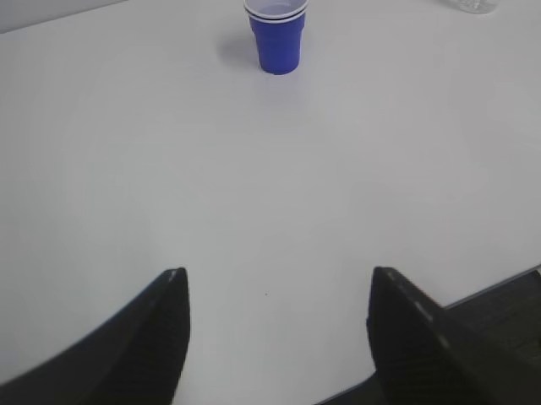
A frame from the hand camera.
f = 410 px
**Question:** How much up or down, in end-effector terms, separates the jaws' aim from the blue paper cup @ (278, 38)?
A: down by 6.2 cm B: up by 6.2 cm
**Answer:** B

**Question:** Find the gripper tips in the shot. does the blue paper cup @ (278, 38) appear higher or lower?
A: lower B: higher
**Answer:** B

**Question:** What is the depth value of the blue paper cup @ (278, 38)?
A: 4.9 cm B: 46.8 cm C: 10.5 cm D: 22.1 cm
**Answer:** B

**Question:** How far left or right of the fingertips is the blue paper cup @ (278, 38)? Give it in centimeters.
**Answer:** Right by 0.4 cm.

